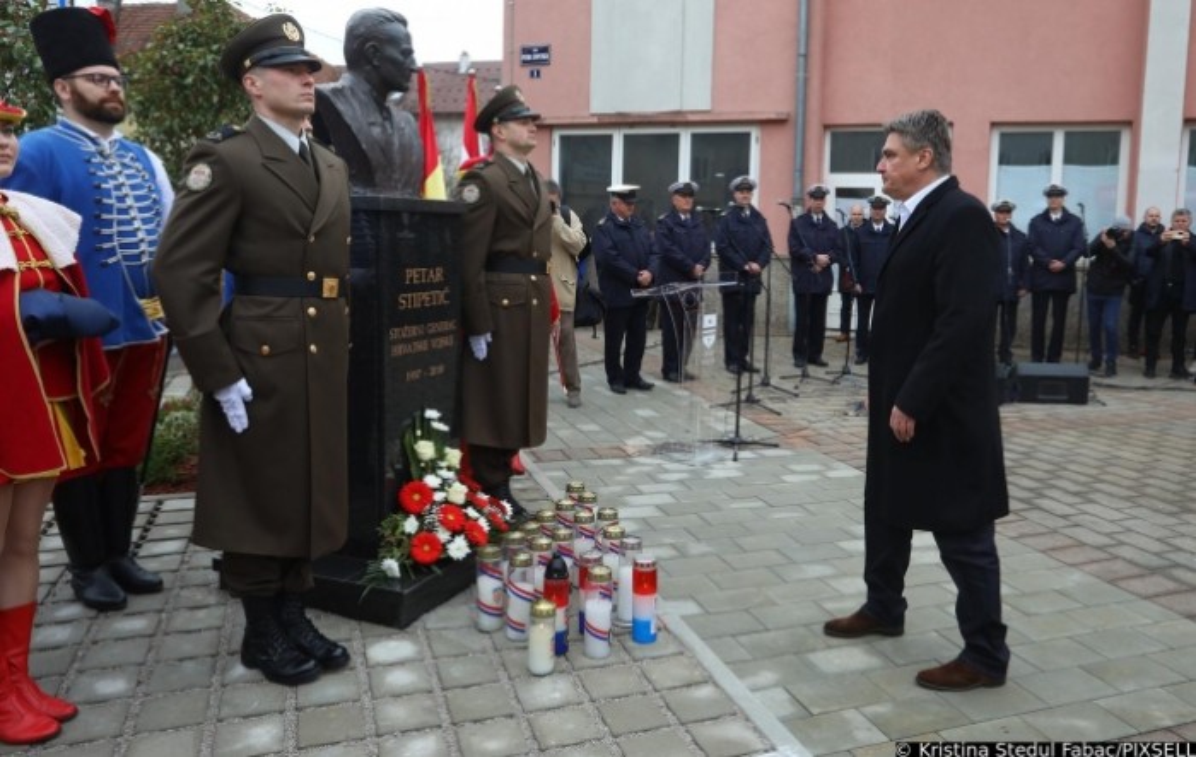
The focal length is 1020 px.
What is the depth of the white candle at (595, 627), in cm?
387.5
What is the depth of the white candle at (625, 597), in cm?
412.9
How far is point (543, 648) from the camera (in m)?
3.725
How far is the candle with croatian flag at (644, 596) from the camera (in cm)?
400.4
